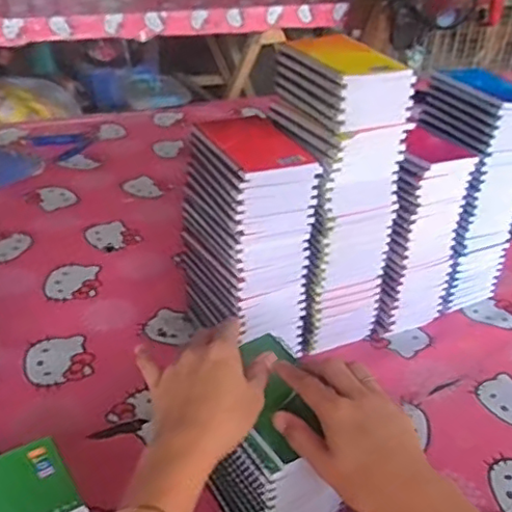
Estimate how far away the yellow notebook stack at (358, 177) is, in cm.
73.0
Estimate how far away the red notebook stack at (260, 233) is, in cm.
70.1
